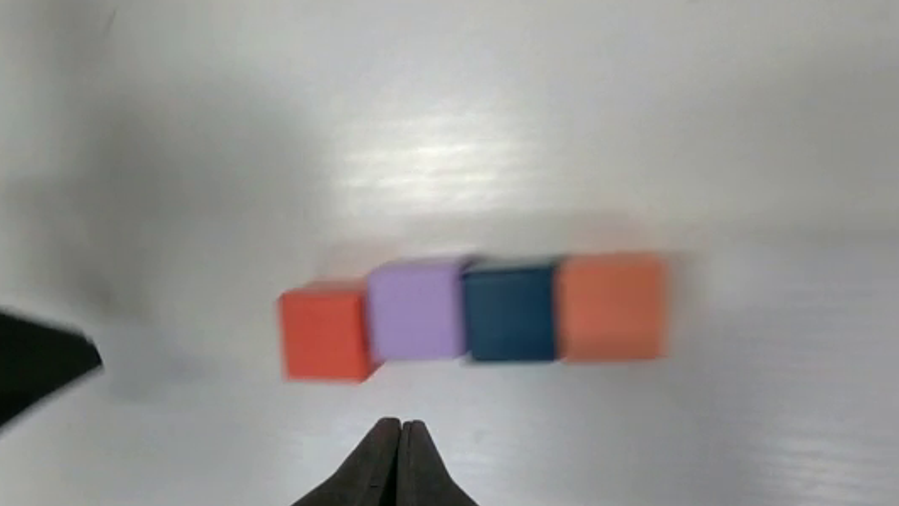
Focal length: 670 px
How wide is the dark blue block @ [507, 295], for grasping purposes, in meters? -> 0.027m
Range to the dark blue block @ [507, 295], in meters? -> 0.202m
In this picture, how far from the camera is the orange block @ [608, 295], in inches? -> 7.6in
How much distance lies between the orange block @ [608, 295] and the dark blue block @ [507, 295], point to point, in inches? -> 1.2in
